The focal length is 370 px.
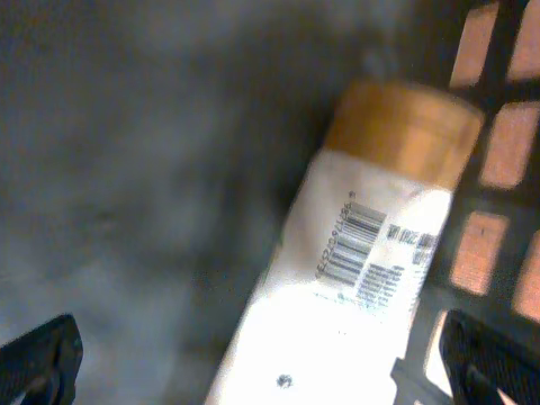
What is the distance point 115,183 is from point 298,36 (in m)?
0.107

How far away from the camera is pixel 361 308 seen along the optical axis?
0.135 m

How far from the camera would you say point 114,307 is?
16.1cm

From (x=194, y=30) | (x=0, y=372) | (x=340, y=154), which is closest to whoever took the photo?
(x=0, y=372)

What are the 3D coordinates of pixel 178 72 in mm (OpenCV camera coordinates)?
(-40, -56, 157)

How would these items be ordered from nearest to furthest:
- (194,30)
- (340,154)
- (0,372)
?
1. (0,372)
2. (340,154)
3. (194,30)

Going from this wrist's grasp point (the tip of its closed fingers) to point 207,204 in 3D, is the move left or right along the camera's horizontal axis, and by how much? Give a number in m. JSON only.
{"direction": "left", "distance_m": 0.026}

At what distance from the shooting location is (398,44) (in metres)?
0.186

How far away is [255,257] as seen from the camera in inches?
7.08

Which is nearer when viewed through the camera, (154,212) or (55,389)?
(55,389)

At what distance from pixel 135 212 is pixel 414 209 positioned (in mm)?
114

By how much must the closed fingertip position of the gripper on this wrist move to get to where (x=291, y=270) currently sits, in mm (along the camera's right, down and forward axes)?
(11, -8, 45)

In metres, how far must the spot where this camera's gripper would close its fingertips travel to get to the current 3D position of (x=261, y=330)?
0.055

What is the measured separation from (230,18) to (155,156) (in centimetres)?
6.9

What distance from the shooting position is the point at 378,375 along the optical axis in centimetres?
14.5

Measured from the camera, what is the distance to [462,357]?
8.3cm

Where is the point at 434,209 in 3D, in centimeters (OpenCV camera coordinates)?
(5.7, 0.3, 12.8)

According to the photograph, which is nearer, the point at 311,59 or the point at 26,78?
the point at 26,78

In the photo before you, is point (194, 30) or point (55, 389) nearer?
point (55, 389)

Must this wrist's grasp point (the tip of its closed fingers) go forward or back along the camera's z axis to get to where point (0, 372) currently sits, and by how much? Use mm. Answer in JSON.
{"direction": "back", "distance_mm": 26}

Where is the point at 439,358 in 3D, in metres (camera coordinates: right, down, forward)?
(0.066, 0.061, 0.143)

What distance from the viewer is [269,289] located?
0.479ft

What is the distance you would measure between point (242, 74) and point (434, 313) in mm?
132

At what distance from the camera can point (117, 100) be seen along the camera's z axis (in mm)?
151

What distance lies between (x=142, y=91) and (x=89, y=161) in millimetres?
37

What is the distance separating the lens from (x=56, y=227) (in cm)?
15.2

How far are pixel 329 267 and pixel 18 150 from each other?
5.15 inches
